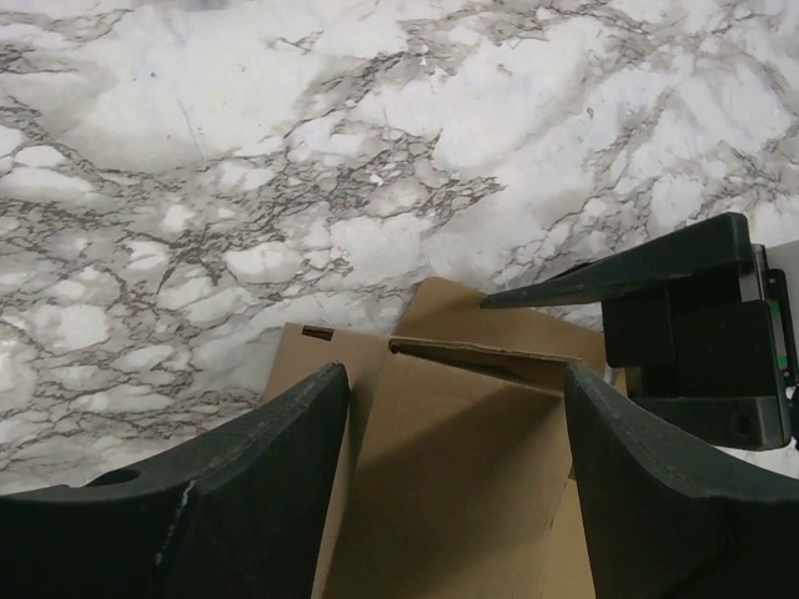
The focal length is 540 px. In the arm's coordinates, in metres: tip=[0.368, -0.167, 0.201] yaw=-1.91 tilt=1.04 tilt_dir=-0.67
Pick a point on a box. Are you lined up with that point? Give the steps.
Box: pixel (455, 518)
Going straight down, the gripper lands at: (454, 374)
Gap right in the image ≈ 0.001 m
Gap up in the image ≈ -0.040 m
Image right, in the arm's axes = (cos(yaw), sin(yaw)) = (cos(-1.91), sin(-1.91)) = (-0.333, -0.943)
Image up, in the arm's axes = (-sin(yaw), cos(yaw)) = (0.943, -0.333)
Move = gap right × image right + gap up × image up = 0.001 × (-0.333, -0.943) + (-0.040) × (0.943, -0.333) = (-0.038, 0.012) m
Goal = tip + move = (0.368, -0.167) + (-0.038, 0.012) = (0.330, -0.155) m
Length of the move = √((-0.038)² + 0.012²) = 0.040 m
Lined up (within 0.02 m)? 0.040 ≥ 0.02, so no
